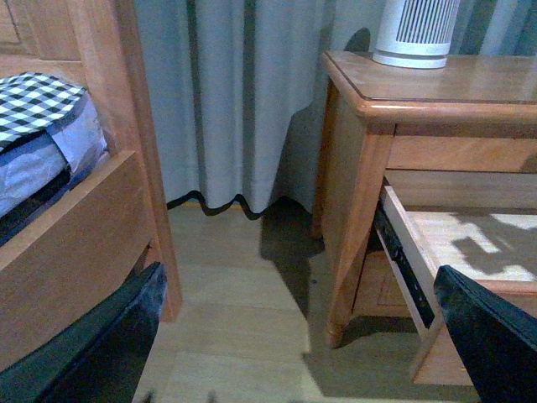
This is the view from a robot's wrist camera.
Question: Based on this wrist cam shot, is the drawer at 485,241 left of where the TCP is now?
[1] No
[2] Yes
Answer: [1] No

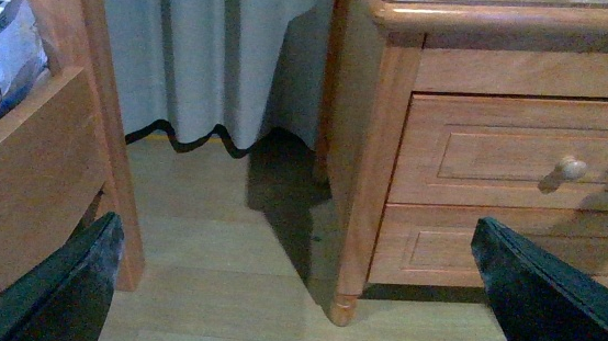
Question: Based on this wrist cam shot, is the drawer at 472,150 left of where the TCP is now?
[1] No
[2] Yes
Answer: [1] No

